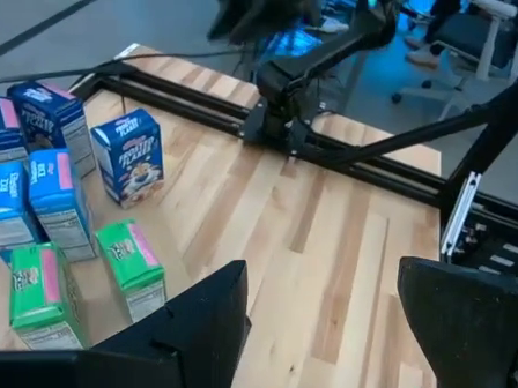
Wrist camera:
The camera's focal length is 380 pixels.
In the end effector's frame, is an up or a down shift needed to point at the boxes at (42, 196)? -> down
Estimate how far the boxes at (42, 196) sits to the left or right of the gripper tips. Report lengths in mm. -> 260 to the left
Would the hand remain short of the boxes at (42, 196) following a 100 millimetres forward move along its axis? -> yep
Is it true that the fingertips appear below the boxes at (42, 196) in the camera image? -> yep
